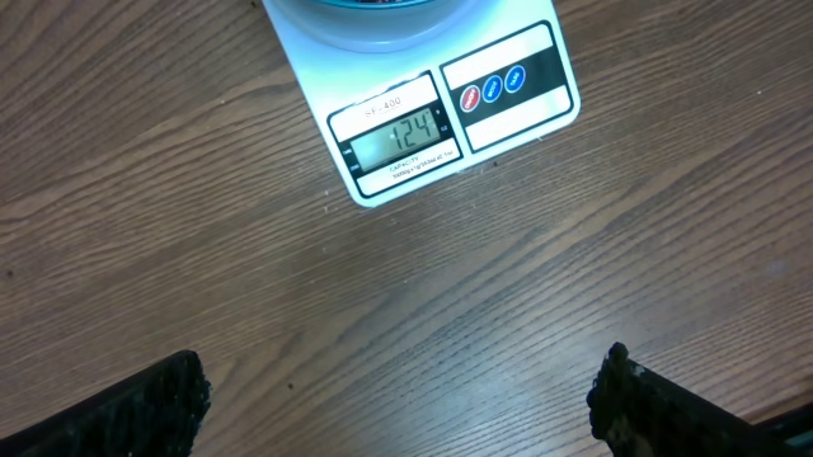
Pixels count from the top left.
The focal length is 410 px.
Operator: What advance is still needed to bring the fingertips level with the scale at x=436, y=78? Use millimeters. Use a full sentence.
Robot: The forward distance from the fingertips along the gripper's pointing direction to the scale at x=436, y=78 is 188 mm.
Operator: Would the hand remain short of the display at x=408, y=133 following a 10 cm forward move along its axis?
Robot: Yes.
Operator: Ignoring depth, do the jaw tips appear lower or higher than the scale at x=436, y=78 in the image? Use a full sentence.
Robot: The jaw tips are lower in the image.
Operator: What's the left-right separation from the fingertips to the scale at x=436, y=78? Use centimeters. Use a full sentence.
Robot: The horizontal offset in the image from the tool tip to the scale at x=436, y=78 is 1.7 cm to the right.
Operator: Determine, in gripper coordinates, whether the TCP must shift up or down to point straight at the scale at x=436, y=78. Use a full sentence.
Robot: For pointing at the scale at x=436, y=78, the required vertical shift in the end effector's frame is up.
